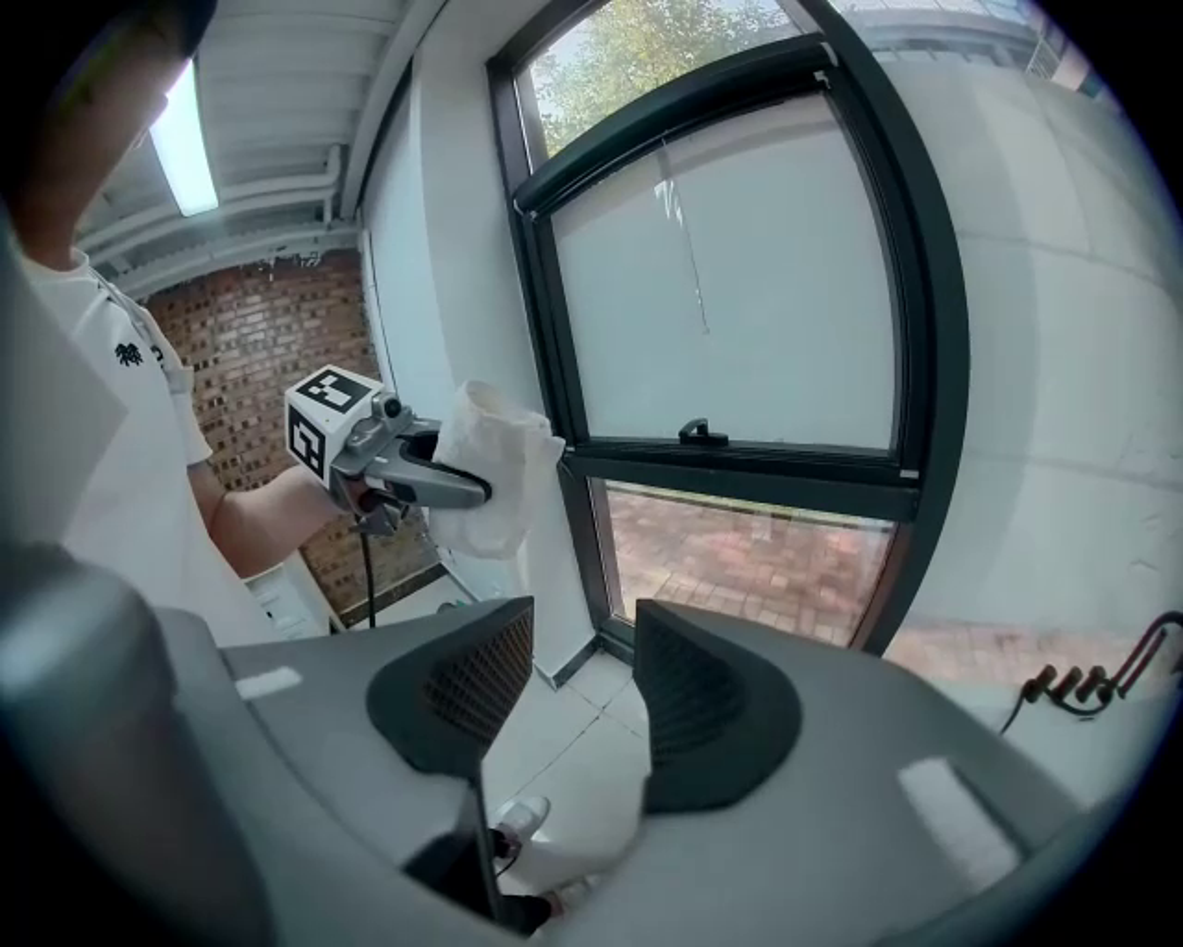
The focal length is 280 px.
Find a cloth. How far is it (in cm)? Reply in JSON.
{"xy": [490, 439], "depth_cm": 17.6}
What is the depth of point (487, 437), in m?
0.175
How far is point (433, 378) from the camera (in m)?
0.637
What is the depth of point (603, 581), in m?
1.049
